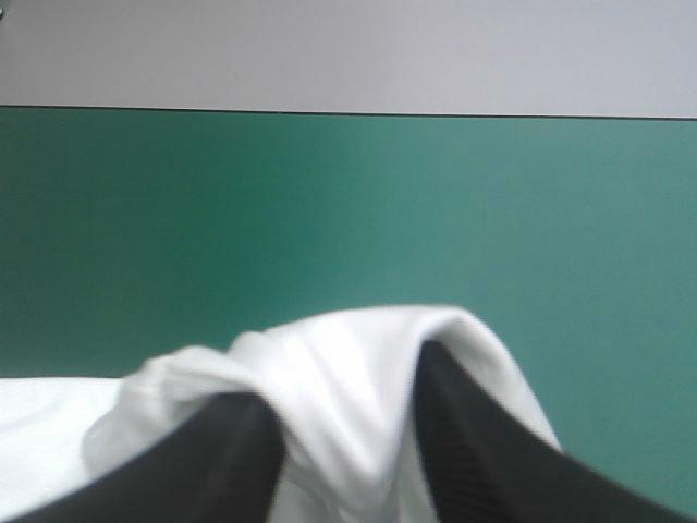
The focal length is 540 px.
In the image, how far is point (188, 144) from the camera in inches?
13.40

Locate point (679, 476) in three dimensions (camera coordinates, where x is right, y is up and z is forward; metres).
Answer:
(0.132, -0.096, 0.216)

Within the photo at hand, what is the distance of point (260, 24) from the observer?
0.397 meters

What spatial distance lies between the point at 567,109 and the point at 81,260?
29.4 cm

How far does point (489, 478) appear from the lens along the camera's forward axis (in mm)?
69

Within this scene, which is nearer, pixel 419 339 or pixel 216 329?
pixel 419 339

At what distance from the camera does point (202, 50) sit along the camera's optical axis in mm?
387

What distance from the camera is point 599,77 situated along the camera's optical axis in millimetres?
333

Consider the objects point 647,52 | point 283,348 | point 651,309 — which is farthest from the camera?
point 647,52

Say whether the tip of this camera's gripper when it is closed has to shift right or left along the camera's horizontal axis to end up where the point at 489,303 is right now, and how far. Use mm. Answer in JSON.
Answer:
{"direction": "right", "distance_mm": 68}

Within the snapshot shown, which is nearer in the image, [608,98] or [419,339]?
[419,339]

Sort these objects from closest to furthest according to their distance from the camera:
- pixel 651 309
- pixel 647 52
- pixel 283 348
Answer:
1. pixel 283 348
2. pixel 651 309
3. pixel 647 52

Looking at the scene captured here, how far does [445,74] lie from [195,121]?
0.165m

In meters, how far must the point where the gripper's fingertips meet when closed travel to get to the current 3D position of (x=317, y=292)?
0.154

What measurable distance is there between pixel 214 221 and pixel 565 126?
21.2cm

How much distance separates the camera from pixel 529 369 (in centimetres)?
24.5

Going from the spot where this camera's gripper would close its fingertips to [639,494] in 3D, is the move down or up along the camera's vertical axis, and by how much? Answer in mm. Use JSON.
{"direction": "down", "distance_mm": 70}

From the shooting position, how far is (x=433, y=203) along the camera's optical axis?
298 mm

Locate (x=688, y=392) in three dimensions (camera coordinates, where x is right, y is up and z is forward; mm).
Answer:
(147, -67, 233)

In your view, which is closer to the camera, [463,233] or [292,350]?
[292,350]

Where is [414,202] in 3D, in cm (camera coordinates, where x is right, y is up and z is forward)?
(3.7, 1.9, 30.0)

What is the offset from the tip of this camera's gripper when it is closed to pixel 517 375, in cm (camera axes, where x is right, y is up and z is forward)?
(7.5, -3.0, 11.9)

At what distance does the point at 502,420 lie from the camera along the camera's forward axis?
0.086m

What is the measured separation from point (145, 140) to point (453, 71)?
203 mm

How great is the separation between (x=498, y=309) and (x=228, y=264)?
0.465ft

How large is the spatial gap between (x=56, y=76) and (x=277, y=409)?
0.375 meters

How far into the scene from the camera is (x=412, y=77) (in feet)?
1.153
